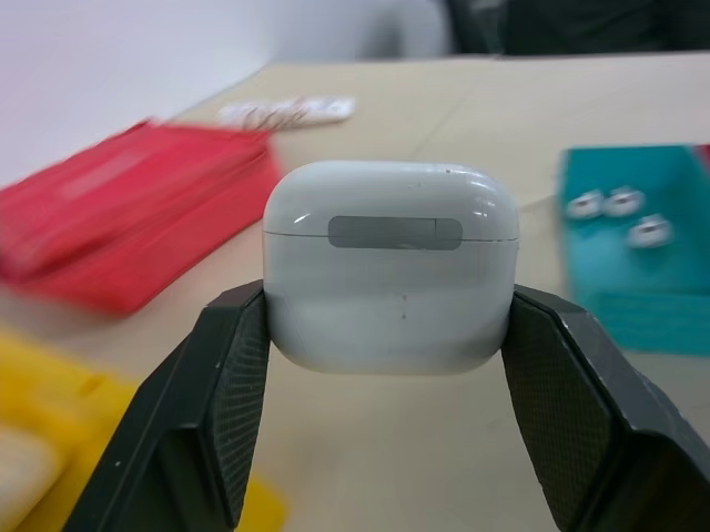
gripper aperture needed for the white case in inches? Answer in a sentence. -> The estimated width of the white case is 2.0 inches.
Which is nearer in depth, the white case or the tiny glossy white earbud located at 651,232? Answer in a sentence. -> In the comparison between the white case and the tiny glossy white earbud located at 651,232, the closer to the camera is the white case.
